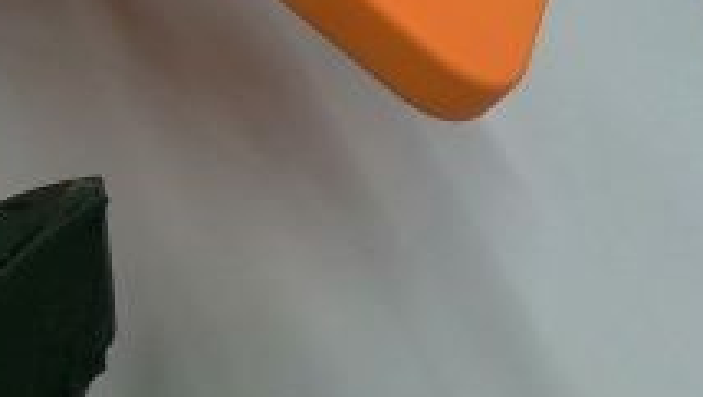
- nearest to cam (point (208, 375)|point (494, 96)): point (494, 96)
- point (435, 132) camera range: 0.206 m
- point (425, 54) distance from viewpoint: 0.104 m
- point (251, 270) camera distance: 0.158 m
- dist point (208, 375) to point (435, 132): 0.097 m
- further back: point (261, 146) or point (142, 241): point (261, 146)
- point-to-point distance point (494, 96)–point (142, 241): 0.080 m
